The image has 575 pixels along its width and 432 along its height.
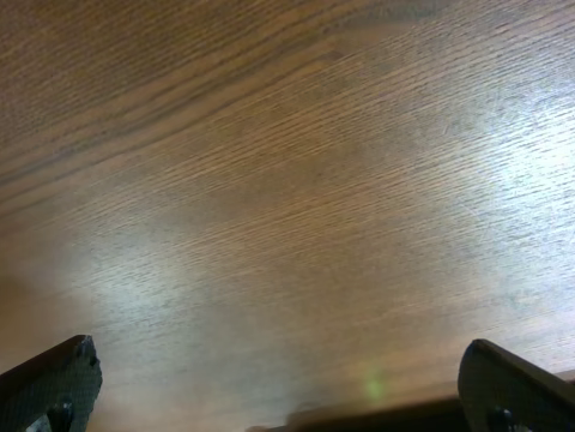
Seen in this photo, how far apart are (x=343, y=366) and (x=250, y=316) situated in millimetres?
92

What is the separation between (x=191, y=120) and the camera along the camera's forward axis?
20.3 cm

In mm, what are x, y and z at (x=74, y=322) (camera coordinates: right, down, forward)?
(-169, 84, 303)

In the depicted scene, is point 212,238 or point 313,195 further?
point 212,238

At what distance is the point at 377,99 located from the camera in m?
0.192

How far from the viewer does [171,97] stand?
19.7cm

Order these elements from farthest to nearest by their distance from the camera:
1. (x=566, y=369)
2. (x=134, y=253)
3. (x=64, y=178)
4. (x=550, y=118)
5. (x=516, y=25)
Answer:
(x=566, y=369), (x=134, y=253), (x=64, y=178), (x=550, y=118), (x=516, y=25)

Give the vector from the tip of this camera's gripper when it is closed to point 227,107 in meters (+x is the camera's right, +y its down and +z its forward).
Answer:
(-0.029, -0.090, 0.104)

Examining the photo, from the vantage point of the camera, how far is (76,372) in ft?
0.275

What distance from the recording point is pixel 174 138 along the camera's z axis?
0.210 meters

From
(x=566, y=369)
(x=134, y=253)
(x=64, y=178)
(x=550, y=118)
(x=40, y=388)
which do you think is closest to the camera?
(x=40, y=388)

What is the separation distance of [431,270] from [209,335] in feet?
0.567

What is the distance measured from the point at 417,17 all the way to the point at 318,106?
0.059 meters

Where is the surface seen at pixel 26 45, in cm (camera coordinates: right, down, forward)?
(-12.8, -8.4, 18.5)

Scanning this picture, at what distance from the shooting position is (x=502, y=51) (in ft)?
0.582

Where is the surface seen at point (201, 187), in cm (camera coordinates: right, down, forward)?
(-5.0, -1.6, 22.6)

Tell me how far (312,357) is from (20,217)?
0.232 m

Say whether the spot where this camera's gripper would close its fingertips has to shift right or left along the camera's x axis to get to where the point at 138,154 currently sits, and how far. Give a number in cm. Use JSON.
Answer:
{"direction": "left", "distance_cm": 8.2}

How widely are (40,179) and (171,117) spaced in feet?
0.317

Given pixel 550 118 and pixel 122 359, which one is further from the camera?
pixel 122 359

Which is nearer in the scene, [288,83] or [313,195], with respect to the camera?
[288,83]

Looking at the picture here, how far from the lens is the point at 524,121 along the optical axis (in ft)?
0.642

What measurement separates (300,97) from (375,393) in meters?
0.264

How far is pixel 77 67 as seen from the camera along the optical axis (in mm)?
190

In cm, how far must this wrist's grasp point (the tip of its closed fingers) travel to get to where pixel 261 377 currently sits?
26.0

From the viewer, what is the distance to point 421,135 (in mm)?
202

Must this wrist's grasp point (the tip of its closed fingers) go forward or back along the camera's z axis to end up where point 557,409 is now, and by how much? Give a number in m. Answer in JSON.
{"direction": "back", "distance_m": 0.030}
